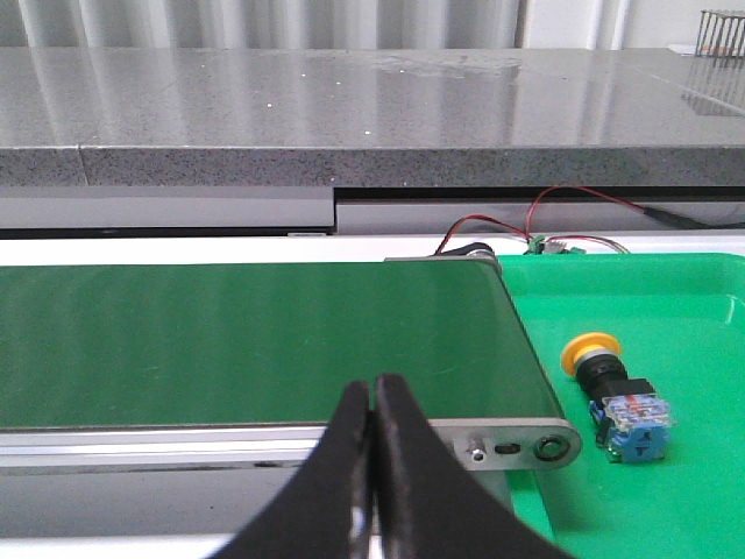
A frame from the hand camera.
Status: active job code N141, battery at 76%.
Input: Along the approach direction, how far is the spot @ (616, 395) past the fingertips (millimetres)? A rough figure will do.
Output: 185
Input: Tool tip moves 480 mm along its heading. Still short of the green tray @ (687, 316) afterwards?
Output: no
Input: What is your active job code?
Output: Job code N141
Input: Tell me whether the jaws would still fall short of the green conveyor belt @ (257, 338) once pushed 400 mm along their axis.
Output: no
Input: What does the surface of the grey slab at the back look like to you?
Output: Finely speckled, like stone
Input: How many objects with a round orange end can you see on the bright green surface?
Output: There is one object with a round orange end.
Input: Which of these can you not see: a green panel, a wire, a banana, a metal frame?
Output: Banana
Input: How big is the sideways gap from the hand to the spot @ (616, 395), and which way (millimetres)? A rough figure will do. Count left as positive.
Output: -137
